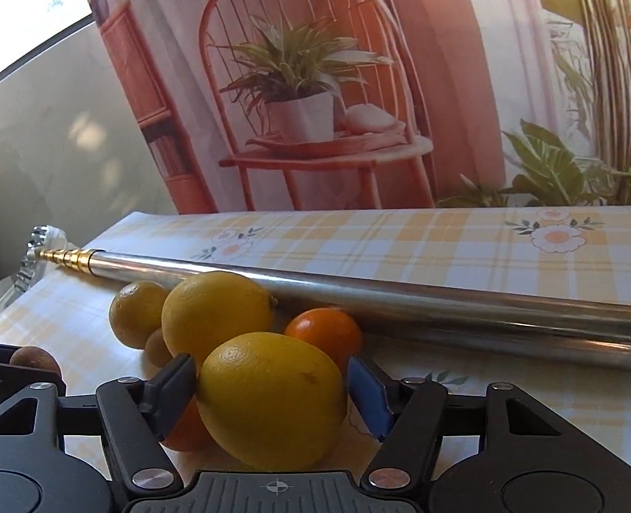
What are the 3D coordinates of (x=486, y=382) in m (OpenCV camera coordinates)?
(0.077, 0.055, 0.161)

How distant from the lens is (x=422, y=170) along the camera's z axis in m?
0.607

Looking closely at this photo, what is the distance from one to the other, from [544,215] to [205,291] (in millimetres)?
239

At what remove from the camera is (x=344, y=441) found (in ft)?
0.512

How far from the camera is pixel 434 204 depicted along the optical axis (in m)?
0.625

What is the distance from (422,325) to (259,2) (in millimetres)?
604

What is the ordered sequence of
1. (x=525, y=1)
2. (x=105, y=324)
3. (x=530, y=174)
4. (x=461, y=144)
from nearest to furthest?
(x=105, y=324), (x=525, y=1), (x=530, y=174), (x=461, y=144)

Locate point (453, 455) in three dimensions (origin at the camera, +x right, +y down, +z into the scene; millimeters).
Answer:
(51, 71, 126)

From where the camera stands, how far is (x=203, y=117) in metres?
0.794

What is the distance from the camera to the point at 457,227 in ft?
0.924

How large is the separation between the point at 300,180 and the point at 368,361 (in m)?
0.655

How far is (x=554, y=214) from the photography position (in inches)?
10.20

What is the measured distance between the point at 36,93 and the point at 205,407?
1.378 m

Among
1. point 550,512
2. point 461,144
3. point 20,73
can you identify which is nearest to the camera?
point 550,512

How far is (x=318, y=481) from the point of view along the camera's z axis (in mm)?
55

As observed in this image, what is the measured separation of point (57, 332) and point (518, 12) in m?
0.625

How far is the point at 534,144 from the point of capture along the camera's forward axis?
1.555 ft

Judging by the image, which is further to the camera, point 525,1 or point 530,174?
point 530,174

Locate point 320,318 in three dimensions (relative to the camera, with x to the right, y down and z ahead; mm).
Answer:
(3, 29, 185)

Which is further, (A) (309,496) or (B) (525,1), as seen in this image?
(B) (525,1)

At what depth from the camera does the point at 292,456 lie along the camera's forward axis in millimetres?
117

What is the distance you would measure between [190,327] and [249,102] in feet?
2.001

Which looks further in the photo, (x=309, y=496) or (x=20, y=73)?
(x=20, y=73)
